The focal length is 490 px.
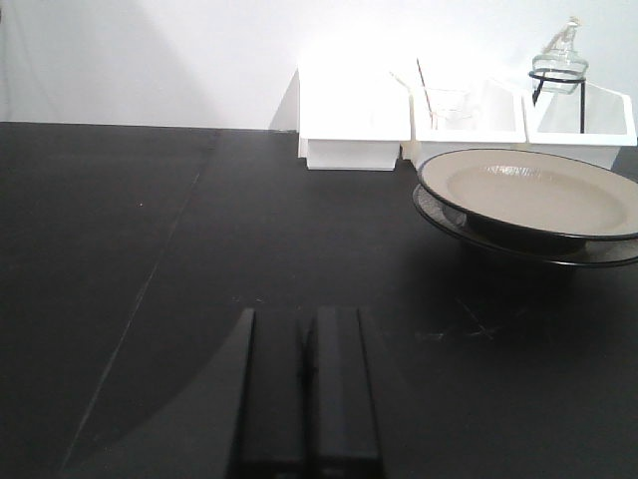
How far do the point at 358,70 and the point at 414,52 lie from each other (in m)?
0.100

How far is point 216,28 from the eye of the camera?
83.0 centimetres

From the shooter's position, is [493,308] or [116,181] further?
[116,181]

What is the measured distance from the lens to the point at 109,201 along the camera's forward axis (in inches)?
23.78

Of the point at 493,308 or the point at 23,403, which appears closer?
the point at 23,403

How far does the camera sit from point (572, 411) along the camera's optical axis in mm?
330

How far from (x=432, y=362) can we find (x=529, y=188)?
0.272 m

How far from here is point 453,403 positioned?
0.333 meters

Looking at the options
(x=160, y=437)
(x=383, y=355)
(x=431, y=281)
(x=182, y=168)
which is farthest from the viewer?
(x=182, y=168)

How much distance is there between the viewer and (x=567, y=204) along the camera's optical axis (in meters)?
0.515

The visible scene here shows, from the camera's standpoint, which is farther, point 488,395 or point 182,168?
point 182,168

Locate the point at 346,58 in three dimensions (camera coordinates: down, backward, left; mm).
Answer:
(-278, -859, -69)

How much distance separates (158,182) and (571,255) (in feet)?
1.628

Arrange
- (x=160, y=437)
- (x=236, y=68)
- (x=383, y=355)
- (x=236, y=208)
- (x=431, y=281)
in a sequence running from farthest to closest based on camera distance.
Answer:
(x=236, y=68)
(x=236, y=208)
(x=431, y=281)
(x=383, y=355)
(x=160, y=437)

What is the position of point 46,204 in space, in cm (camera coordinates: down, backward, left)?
(-1.8, -59.4, 31.0)

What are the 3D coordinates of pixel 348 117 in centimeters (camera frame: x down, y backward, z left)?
(-18.2, -88.6, -7.5)

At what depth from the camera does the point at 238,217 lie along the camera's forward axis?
57.4 cm

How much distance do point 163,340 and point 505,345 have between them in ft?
0.868

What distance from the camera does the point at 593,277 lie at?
480mm

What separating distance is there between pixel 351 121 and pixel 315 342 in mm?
813

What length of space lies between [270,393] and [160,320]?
0.338 meters

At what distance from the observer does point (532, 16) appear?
83.8 centimetres

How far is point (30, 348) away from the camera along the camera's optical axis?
0.370 metres
